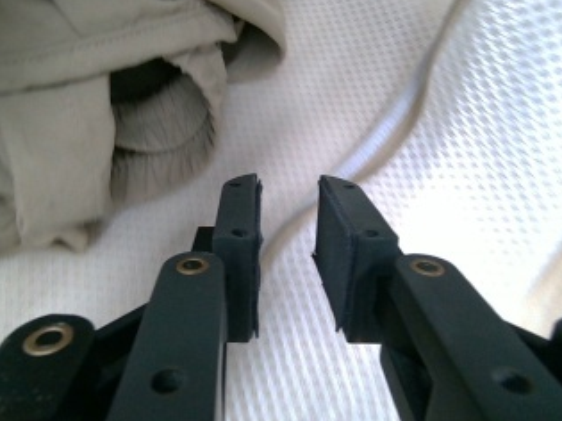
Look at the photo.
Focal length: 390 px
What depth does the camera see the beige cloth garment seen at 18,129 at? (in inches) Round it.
4
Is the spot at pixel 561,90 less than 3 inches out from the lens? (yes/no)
no
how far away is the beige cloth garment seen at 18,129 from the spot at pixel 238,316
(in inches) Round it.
4
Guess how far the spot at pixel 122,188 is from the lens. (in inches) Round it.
6
